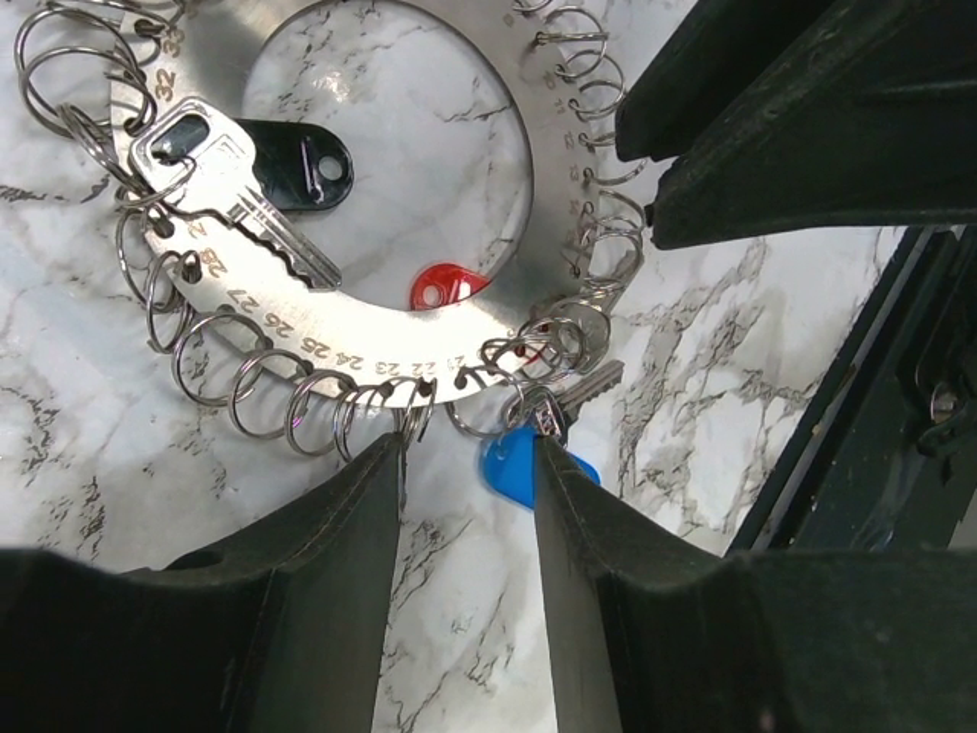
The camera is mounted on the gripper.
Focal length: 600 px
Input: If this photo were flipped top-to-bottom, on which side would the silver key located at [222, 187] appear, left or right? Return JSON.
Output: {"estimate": "left"}
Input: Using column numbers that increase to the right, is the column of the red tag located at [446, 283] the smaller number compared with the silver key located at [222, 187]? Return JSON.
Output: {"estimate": "no"}
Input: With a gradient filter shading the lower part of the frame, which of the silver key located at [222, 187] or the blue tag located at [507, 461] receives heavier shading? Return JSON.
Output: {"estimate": "the blue tag"}
